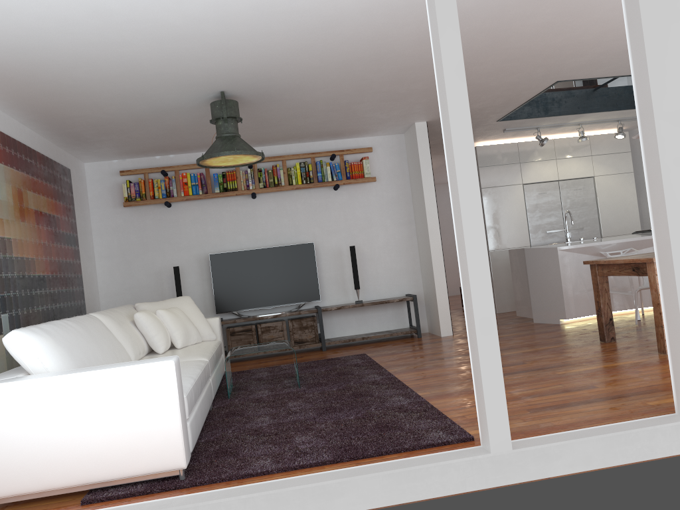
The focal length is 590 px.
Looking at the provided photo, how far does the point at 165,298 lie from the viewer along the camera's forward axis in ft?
22.8

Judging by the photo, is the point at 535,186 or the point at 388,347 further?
the point at 535,186

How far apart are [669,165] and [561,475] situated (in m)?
1.34

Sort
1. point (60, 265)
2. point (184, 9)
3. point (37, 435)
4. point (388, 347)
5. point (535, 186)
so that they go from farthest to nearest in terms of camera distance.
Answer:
1. point (535, 186)
2. point (388, 347)
3. point (60, 265)
4. point (184, 9)
5. point (37, 435)

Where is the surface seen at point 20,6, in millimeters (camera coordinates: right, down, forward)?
(-1682, -1304, 3097)

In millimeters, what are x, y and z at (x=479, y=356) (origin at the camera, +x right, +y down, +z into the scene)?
(535, 392, 2266)

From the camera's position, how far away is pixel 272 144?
23.3 feet

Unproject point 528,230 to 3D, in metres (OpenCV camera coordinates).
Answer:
(2.75, -0.35, 8.59)

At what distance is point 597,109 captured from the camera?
7472 millimetres

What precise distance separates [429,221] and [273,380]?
2.76 meters

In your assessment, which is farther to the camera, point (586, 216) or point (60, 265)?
point (586, 216)

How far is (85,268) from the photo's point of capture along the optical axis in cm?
644

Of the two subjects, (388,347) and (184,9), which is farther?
(388,347)

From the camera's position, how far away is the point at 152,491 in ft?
9.02

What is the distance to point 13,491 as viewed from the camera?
8.94 ft

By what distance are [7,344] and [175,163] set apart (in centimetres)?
436

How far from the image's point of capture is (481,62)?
4.95 m

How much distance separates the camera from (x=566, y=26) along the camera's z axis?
4334mm

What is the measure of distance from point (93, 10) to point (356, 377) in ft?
10.6

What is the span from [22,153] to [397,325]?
4.46m

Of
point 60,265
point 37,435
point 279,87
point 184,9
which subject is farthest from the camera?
point 60,265

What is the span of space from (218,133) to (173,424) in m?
2.79

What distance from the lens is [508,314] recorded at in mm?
8239
